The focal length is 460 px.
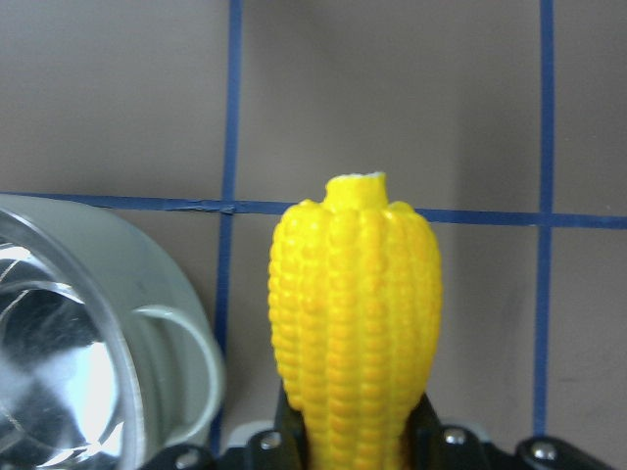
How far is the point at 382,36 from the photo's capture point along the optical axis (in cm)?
35.0

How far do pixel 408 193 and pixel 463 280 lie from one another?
7.8 cm

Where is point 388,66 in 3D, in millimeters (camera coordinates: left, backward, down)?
(-57, -349, -131)

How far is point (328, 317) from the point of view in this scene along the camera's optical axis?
12.1 cm

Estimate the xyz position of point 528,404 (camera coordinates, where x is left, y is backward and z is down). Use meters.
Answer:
(-0.158, -0.336, 0.125)

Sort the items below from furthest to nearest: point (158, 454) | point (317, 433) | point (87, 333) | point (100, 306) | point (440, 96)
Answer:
point (440, 96)
point (87, 333)
point (100, 306)
point (317, 433)
point (158, 454)

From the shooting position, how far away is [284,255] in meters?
0.128

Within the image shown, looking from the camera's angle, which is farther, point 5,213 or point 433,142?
point 433,142

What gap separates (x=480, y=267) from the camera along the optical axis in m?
0.341

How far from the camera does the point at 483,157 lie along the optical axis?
34.3 centimetres

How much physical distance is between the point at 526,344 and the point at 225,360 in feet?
0.746

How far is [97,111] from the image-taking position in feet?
1.194

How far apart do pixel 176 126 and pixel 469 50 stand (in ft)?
0.767

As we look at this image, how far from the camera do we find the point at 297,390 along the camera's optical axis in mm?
131

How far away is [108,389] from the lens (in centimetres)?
31.8

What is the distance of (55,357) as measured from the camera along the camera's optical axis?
32.1 cm

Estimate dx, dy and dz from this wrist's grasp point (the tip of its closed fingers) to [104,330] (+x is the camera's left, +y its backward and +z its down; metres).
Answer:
(0.116, -0.063, -0.012)

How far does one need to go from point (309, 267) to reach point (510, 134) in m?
0.279

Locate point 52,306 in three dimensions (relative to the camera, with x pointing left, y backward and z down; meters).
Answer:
(0.186, -0.322, 0.050)

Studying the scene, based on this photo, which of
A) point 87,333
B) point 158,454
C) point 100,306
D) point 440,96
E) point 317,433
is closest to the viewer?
point 158,454

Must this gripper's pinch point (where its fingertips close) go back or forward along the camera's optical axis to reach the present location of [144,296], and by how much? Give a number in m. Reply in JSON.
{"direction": "forward", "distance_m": 0.089}

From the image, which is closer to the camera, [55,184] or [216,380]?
[216,380]

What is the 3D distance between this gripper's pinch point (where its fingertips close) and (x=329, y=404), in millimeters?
37

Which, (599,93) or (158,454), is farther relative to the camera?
(599,93)

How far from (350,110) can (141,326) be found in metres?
0.219

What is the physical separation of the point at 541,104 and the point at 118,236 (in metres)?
0.313

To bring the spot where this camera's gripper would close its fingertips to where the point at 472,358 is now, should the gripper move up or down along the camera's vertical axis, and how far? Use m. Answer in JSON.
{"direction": "down", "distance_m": 0.034}
